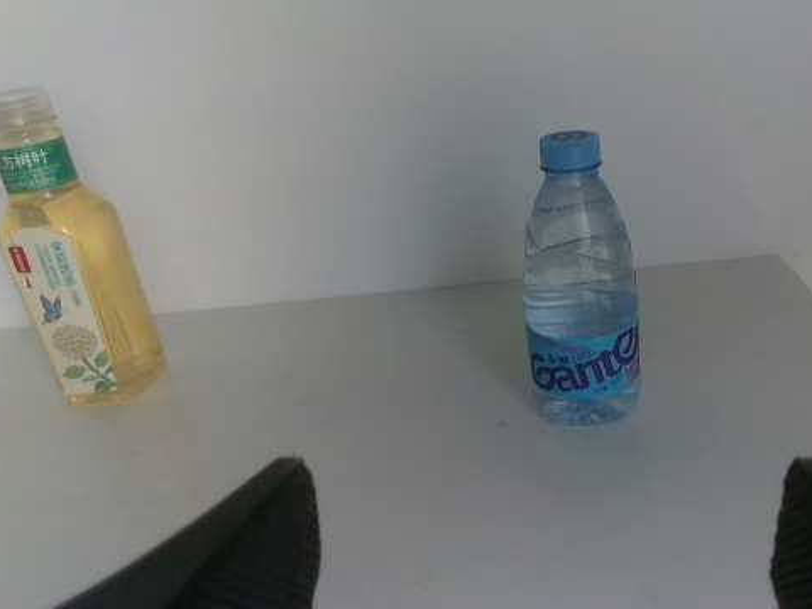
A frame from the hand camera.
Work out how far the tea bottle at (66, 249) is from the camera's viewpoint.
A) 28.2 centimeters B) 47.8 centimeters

B

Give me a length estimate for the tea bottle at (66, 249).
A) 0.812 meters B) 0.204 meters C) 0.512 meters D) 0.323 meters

B

